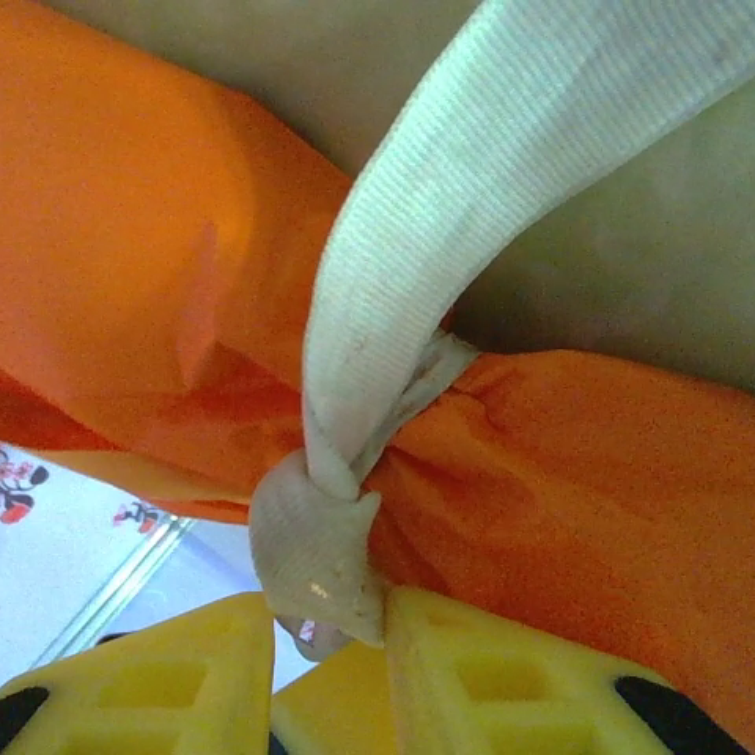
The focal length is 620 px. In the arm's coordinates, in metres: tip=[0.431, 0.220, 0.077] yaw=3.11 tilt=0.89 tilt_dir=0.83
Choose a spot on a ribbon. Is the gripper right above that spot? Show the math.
Ribbon: at (441, 220)
Where the gripper would land: (349, 593)
Error right in the picture: about -0.015 m (measured parallel to the ground, though from here the point appears right of the landing spot)
Error up in the picture: about 0.041 m
Picture right, in the arm's axes = (cos(yaw), sin(yaw)) = (cos(3.11), sin(3.11)) = (-1.000, 0.032)
Picture up, in the arm's axes = (-sin(yaw), cos(yaw)) = (-0.032, -1.000)
Move = error right * picture right + error up * picture up = -0.015 * (-1.000, 0.032) + 0.041 * (-0.032, -1.000) = (0.014, -0.041) m
Goal = tip + move = (0.431, 0.220) + (0.014, -0.041) = (0.445, 0.179) m
Length of the move = sqrt(0.014^2 + (-0.041)^2) = 0.043 m
Lined up (within 0.02 m)? 0.043 >= 0.02, so no
